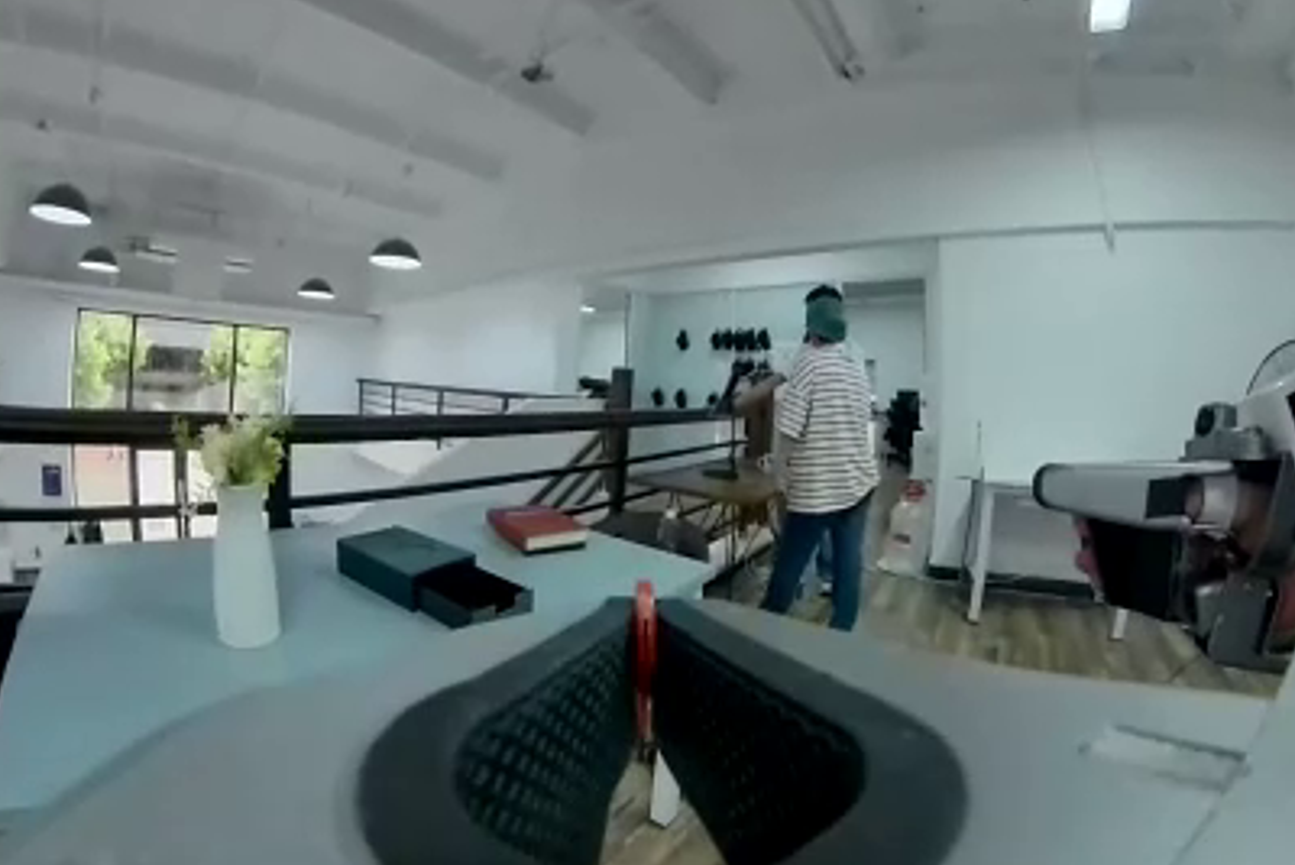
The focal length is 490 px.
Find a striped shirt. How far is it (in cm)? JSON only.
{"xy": [823, 406], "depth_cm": 194.9}
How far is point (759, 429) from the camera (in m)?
3.40
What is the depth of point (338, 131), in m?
4.39
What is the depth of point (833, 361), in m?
2.00
